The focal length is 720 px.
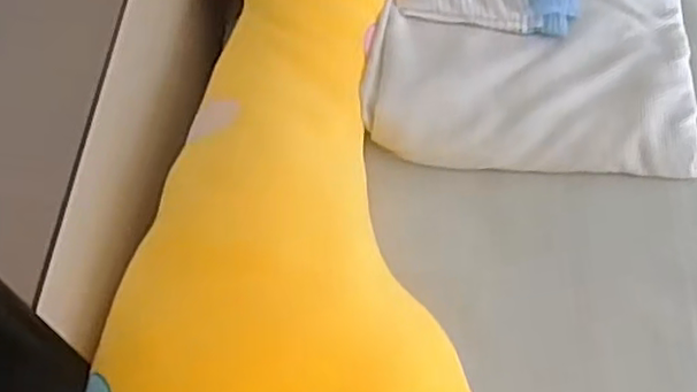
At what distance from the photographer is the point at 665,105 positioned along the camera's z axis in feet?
3.338

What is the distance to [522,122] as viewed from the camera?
40.02 inches

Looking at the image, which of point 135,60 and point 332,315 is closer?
point 332,315

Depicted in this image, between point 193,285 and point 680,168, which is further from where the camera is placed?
point 680,168

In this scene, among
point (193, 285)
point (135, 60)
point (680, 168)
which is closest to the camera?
point (193, 285)

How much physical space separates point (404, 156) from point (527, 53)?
0.859 ft

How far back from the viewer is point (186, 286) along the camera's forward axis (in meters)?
0.778

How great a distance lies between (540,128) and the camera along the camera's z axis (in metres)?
1.013

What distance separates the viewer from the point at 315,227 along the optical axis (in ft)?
2.713

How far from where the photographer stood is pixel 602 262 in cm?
91.6

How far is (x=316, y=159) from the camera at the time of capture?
0.873 meters

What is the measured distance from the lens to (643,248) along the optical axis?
3.019ft

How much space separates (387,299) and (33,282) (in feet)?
1.083

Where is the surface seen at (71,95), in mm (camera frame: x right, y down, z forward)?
(-270, -98, 775)

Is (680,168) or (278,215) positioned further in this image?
(680,168)

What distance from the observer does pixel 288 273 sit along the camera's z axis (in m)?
0.783

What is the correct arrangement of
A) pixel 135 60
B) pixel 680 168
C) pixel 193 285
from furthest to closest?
1. pixel 680 168
2. pixel 135 60
3. pixel 193 285

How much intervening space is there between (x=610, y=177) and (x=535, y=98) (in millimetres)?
158

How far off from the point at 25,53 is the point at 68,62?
4.6cm

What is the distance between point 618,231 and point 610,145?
13.3 cm

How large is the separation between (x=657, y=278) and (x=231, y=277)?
536 mm

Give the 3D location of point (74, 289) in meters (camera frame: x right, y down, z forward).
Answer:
(-0.262, 0.092, 0.743)

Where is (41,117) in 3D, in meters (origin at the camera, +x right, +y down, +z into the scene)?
(-0.286, -0.072, 0.743)
